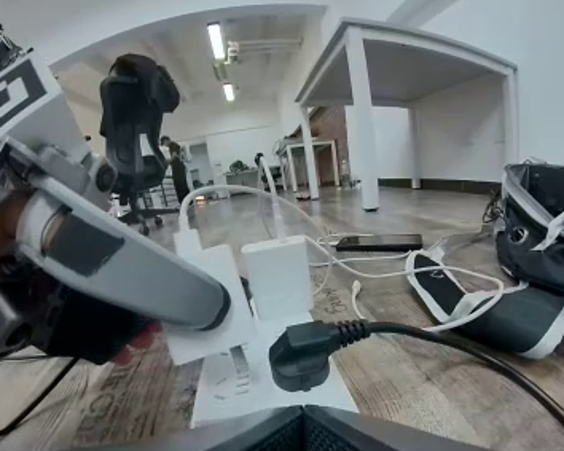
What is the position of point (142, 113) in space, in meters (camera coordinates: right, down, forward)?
(-0.915, -0.769, 1.506)

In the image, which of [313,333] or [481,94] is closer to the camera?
[313,333]

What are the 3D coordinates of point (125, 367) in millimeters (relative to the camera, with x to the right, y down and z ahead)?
(-164, 131, 193)

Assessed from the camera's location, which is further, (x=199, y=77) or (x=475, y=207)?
(x=199, y=77)

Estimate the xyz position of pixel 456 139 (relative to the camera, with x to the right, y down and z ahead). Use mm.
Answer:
(1177, -666, 1448)

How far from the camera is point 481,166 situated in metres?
1.265

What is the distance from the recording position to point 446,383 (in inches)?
4.56

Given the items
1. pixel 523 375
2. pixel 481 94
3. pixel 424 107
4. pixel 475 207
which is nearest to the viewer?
pixel 523 375

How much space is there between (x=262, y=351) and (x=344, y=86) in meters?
1.636

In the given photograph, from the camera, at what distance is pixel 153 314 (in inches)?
3.41

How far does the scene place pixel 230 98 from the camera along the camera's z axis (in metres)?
6.166

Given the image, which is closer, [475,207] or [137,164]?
[475,207]

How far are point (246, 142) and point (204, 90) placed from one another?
1.836m

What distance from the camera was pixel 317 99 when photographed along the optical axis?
5.394 feet

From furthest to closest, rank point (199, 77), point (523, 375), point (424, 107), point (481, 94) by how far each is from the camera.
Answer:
1. point (199, 77)
2. point (424, 107)
3. point (481, 94)
4. point (523, 375)

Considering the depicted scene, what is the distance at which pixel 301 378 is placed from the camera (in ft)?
0.370

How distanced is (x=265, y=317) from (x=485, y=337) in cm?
18.2

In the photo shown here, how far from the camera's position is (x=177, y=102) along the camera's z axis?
155.2 cm

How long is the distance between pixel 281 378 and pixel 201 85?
7.384 m

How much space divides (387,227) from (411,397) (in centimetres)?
57.3

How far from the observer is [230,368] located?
5.54 inches

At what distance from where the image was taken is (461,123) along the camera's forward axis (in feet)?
4.522

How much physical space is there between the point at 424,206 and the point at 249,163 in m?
5.679
